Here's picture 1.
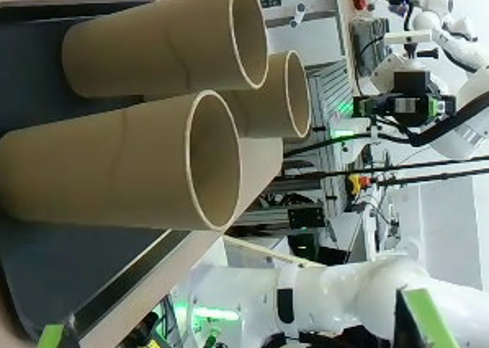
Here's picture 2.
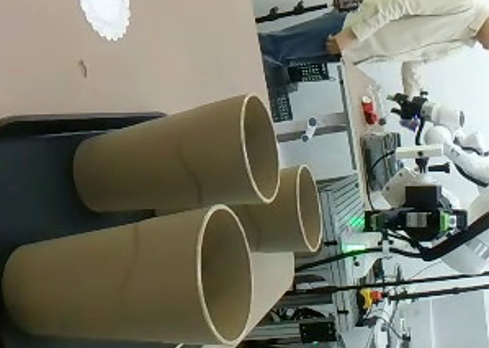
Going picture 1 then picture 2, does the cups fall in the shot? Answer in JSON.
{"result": "yes"}
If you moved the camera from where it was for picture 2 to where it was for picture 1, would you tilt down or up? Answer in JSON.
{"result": "down"}
